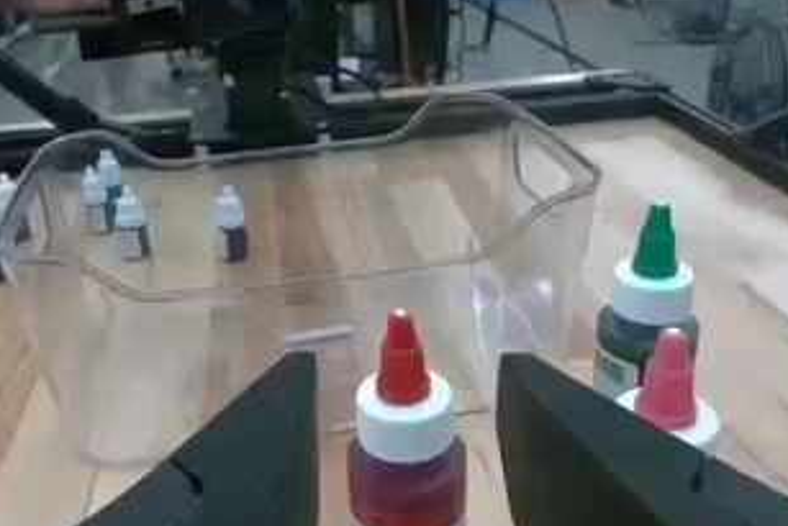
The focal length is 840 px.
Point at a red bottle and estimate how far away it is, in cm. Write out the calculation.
Location: (409, 458)
Edge pixels: (350, 493), (463, 493)
Apparent size = 463 - 350 = 113 px
Real size: about 3.2 cm
Depth = focal length * real size / apparent size = 840 * 3.2 / 113 = 23.8 cm
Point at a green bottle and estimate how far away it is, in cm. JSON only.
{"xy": [653, 288], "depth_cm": 28.5}
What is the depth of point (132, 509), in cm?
6.6
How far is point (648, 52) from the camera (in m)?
2.872
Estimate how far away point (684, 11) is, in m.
3.148
